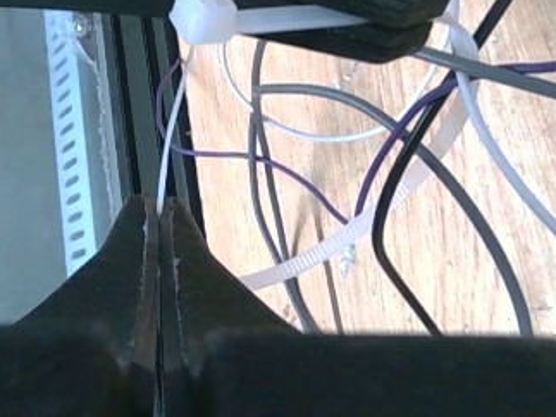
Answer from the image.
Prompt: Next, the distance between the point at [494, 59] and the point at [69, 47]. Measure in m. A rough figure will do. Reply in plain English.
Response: Looks like 0.28 m.

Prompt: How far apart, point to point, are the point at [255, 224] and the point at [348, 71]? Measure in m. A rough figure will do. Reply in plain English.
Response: Around 0.08 m.

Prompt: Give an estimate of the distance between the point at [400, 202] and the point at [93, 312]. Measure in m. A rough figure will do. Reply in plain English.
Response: Looks like 0.17 m.

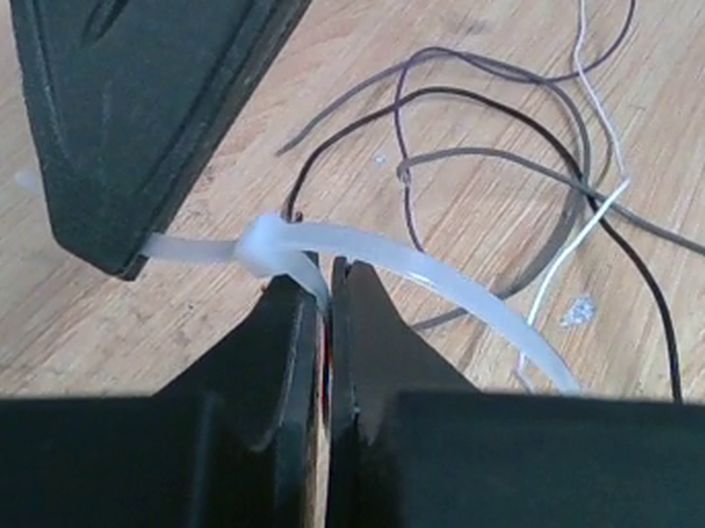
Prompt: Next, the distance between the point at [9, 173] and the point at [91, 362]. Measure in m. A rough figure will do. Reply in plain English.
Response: Looks like 0.11 m.

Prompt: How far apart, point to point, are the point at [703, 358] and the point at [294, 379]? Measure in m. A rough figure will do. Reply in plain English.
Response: Around 0.24 m.

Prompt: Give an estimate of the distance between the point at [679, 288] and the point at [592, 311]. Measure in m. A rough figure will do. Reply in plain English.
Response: Looks like 0.03 m.

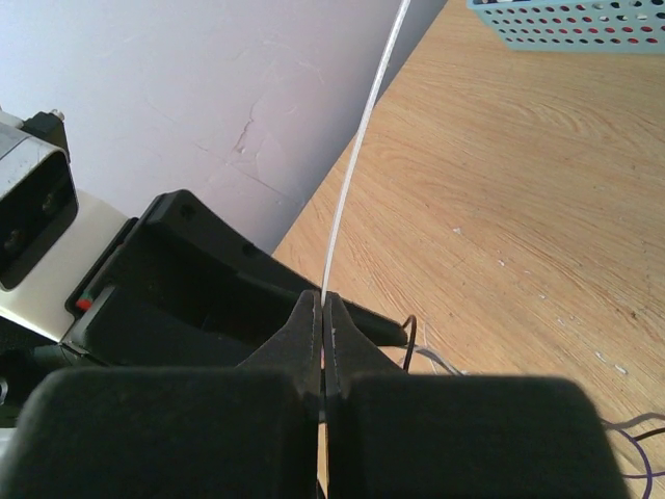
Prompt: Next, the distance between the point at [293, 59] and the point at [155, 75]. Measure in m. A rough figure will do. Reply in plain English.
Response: Looks like 0.20 m.

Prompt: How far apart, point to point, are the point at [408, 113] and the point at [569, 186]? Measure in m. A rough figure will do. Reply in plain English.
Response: Around 0.27 m.

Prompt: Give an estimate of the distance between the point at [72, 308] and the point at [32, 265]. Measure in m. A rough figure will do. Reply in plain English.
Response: Looks like 0.02 m.

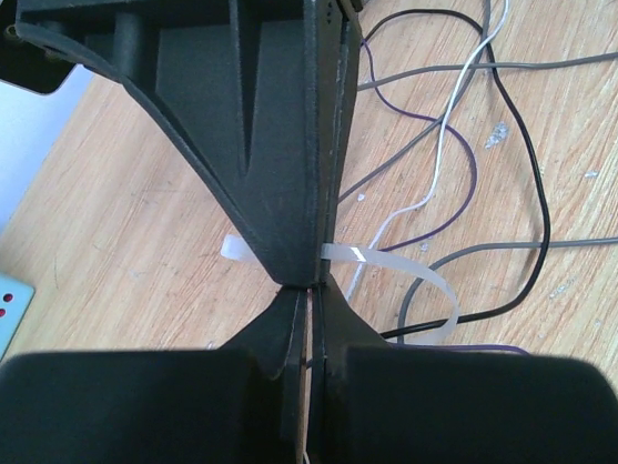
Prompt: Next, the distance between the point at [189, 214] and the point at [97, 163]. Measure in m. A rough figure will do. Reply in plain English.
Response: Looks like 0.19 m.

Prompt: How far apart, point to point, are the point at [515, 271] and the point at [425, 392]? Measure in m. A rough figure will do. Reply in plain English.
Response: Around 0.20 m.

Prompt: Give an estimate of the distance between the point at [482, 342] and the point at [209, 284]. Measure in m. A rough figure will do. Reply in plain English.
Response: Looks like 0.19 m.

